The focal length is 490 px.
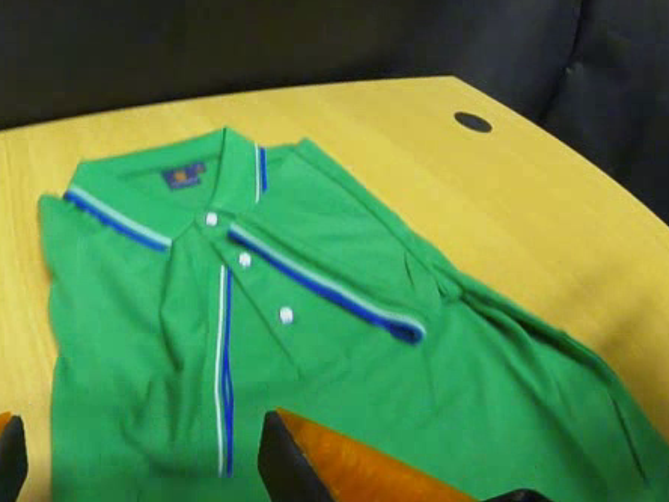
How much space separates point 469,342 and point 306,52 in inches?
16.50

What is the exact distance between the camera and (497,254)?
356 mm

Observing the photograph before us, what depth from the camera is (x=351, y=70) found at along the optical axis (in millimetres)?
587

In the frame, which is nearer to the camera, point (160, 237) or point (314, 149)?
point (160, 237)

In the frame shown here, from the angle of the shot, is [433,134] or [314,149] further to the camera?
[433,134]

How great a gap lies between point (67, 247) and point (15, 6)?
0.832 feet

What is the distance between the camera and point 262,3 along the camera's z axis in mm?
442

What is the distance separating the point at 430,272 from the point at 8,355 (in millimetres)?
252

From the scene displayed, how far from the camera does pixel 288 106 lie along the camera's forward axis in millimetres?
492

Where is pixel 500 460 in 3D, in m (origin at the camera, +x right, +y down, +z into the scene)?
(0.095, 0.115, 0.216)

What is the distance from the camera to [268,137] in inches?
17.04

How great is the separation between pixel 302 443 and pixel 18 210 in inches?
11.42

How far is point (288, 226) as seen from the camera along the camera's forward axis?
34.1 cm

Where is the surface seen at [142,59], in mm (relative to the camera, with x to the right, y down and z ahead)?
(-173, -213, 405)

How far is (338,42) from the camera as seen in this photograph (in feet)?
1.782

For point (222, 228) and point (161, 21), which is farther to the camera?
point (161, 21)

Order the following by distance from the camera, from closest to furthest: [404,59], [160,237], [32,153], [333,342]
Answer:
1. [333,342]
2. [160,237]
3. [32,153]
4. [404,59]

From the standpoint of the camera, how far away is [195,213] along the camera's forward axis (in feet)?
1.094

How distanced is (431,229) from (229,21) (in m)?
0.305

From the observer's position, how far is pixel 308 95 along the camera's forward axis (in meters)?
0.524

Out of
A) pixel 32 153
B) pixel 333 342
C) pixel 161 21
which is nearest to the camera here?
pixel 333 342

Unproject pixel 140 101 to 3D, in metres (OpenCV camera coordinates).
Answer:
(-0.188, -0.174, 0.438)

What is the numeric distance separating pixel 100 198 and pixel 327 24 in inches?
14.47
